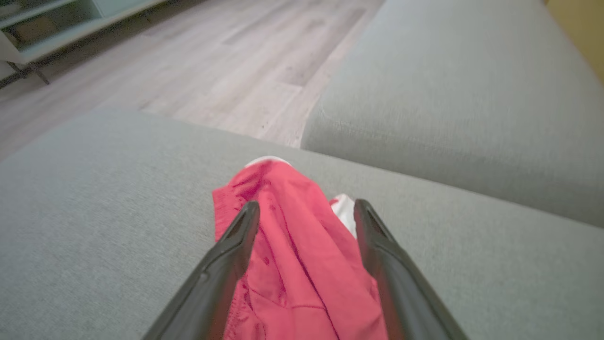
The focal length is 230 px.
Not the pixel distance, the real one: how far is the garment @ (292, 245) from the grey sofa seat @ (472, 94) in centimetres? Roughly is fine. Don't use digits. forty-one centimetres
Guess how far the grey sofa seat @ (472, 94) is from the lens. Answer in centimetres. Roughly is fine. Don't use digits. thirty-eight centimetres
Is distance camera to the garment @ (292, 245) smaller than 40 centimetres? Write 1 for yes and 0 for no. 1
